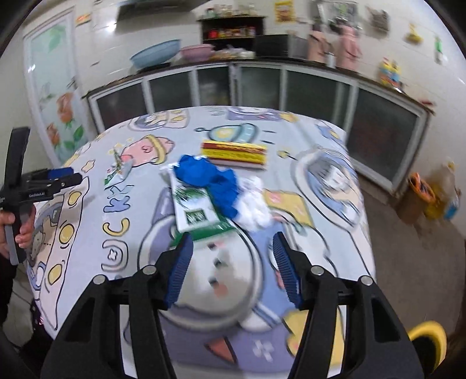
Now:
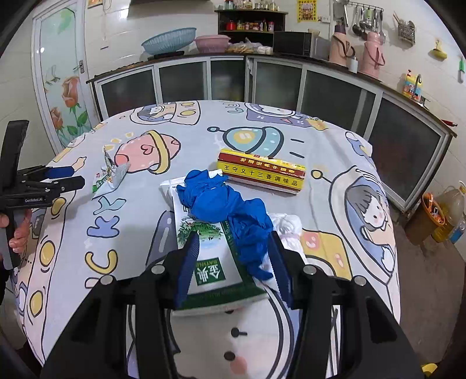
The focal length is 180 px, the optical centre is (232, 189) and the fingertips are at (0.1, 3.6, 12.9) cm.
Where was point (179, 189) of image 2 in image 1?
[174, 167]
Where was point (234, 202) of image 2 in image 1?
[213, 171]
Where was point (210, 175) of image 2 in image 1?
[196, 158]
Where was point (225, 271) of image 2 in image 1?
[207, 216]
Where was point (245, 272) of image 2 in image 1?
[221, 216]
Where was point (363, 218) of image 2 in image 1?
[323, 181]
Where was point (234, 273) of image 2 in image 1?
[214, 216]
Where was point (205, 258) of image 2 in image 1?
[193, 210]
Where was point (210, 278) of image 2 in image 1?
[196, 220]
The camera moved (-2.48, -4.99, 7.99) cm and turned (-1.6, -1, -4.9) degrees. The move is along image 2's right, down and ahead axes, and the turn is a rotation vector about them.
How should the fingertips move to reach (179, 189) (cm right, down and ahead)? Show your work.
In image 1: (174, 167)
Lens distortion: small
Without the rotation = (174, 167) rotated by (1.6, 1, 4.9) degrees = (180, 157)
Shift in y = 157 - 189 = -32 px
Pixels from centre = 157 - 189 = -32 px
Depth = (focal length * move down - pixels from centre * move ahead) / shift = (180 * (-4.99) - (-32) * 7.99) / (-32) = (-898.2 - (-255.68)) / (-32) = -642.52 / (-32) = 20.1 cm
Right of the camera ≈ -6.2 cm
Down from the camera ≈ 0.0 cm
From the fingertips = (right, down, depth) - fingertips = (-6.2, 0.0, 20.1) - (0.1, 3.6, 12.9) = (-6.3, -3.6, 7.2) cm
Between the fingers? no
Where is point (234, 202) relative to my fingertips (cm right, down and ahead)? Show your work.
In image 1: (213, 171)
Lens distortion: small
Without the rotation = (213, 171) rotated by (1.6, 1, 4.9) degrees = (218, 165)
Shift in y = 165 - 202 = -37 px
Pixels from centre = 165 - 189 = -24 px
Depth = (focal length * move down - pixels from centre * move ahead) / shift = (180 * (-4.99) - (-24) * 7.99) / (-37) = (-898.2 - (-191.76)) / (-37) = -706.44 / (-37) = 19.1 cm
Right of the camera = (x - centre x) * depth / focal length = (234 - 232) * 19.1 / 180 = 0.2 cm
Down from the camera = (y - centre y) * depth / focal length = (202 - 189) * 19.1 / 180 = 1.4 cm
From the fingertips = (right, down, depth) - fingertips = (0.2, 1.4, 19.1) - (0.1, 3.6, 12.9) = (0.1, -2.2, 6.2) cm
Between the fingers? no
